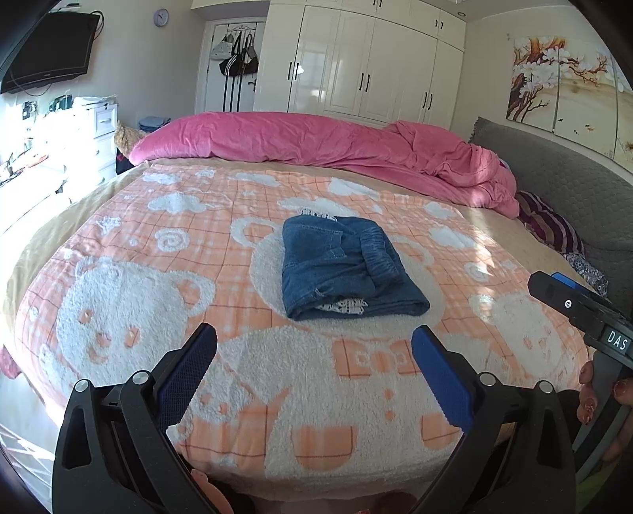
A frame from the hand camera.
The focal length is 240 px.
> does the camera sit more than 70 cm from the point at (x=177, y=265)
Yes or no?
No
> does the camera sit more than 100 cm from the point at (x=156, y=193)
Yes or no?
No
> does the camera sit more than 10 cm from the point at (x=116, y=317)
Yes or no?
Yes
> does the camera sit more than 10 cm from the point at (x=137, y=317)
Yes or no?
Yes
